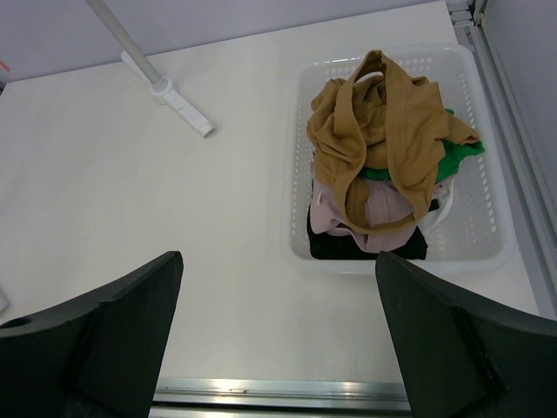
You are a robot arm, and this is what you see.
Depth to the spot at pixel x=207, y=362, please. Answer: approximately 48.4 cm
If I drew a straight line from the spot at pixel x=490, y=111 to the spot at pixel x=207, y=362, how long would it be? Answer: approximately 60.6 cm
how much farther is the spot at pixel x=490, y=111 compared to the spot at pixel x=39, y=402 Answer: approximately 50.5 cm
How far from the camera would you say the spot at pixel x=493, y=315 is? Answer: approximately 7.7 cm
Say whether the spot at pixel x=532, y=146 sits closer to the lens than the spot at pixel x=385, y=299 does. Answer: no
